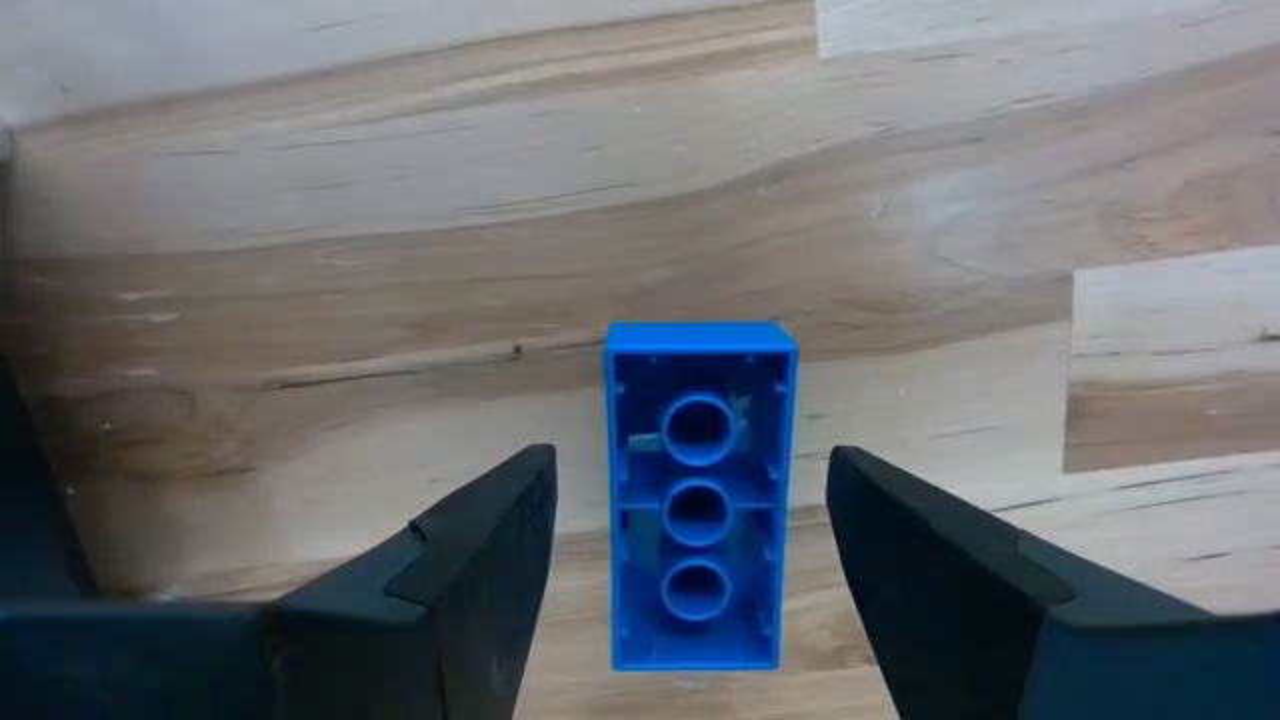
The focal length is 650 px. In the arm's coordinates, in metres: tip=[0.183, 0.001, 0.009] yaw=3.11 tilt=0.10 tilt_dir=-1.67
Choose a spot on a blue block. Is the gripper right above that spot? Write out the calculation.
Blue block: at (701, 377)
Where the gripper would land: (702, 471)
Offset right in the picture ≈ 0.000 m
Offset up in the picture ≈ 0.016 m
Picture right, in the arm's axes = (cos(yaw), sin(yaw)) = (cos(3.11), sin(3.11)) = (-1.000, 0.032)
Picture up, in the arm's axes = (-sin(yaw), cos(yaw)) = (-0.032, -1.000)
Move = offset right · picture right + offset up · picture up = 0.000 · (-1.000, 0.032) + 0.016 · (-0.032, -1.000) = (-0.001, -0.016) m
Target = tip + move = (0.183, 0.001) + (-0.001, -0.016) = (0.182, -0.015) m
Length of the move = √((-0.001)² + (-0.016)²) = 0.016 m
Lined up (within 0.02 m)? 0.016 < 0.02, so yes
